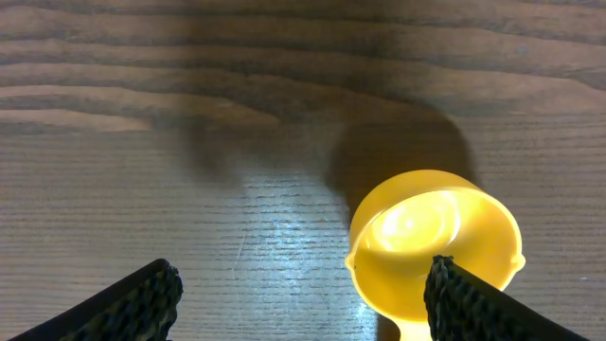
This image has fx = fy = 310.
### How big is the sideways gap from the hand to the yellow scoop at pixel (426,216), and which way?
0.056 m right

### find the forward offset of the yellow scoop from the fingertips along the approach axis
roughly 0.047 m

